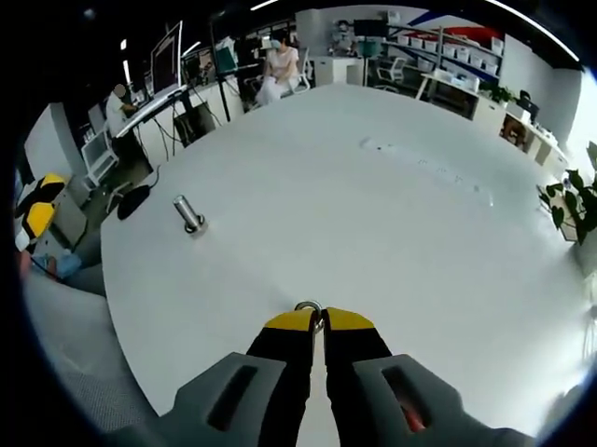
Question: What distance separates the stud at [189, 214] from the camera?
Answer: 22.8cm.

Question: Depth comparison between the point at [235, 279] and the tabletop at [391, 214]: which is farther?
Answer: The tabletop at [391, 214].

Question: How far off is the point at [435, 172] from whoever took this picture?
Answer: 32.6cm.

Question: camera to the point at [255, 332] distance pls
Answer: 17.1cm.

